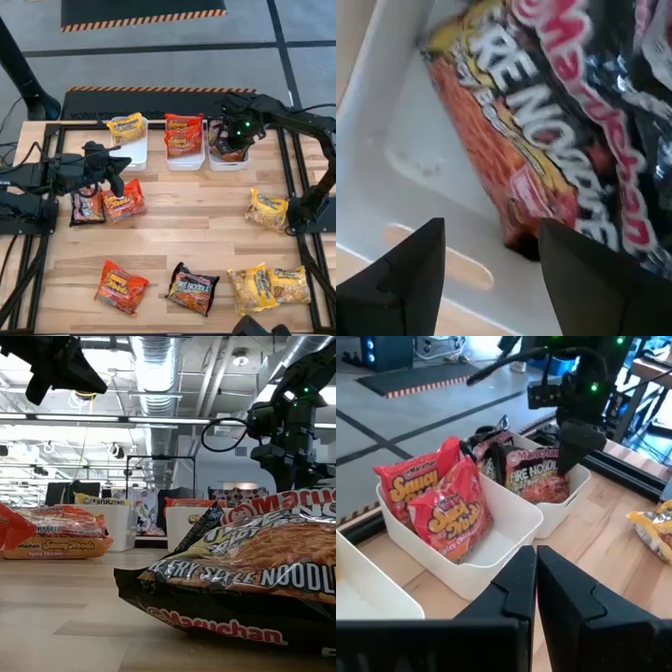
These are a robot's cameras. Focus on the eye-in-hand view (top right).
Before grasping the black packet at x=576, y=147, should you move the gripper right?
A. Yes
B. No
A.
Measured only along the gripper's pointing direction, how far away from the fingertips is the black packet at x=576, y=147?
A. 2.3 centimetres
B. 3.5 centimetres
A.
